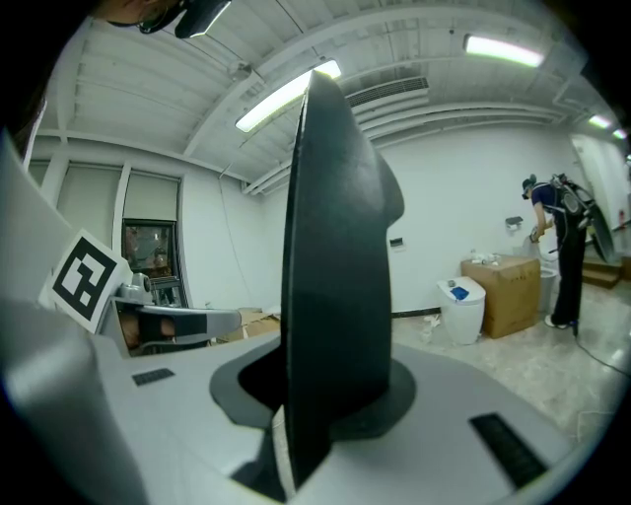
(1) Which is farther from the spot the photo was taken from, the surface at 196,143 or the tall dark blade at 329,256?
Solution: It would be the surface at 196,143.
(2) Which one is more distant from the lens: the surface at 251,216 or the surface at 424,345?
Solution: The surface at 251,216.
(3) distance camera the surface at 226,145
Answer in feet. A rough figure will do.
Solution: Looks like 5 ft.
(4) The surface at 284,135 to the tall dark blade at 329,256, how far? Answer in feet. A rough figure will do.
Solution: It's about 8 ft.
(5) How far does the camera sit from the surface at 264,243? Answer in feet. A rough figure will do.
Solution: It's 9 ft away.
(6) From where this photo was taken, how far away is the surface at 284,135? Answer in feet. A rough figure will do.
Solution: Approximately 6 ft.
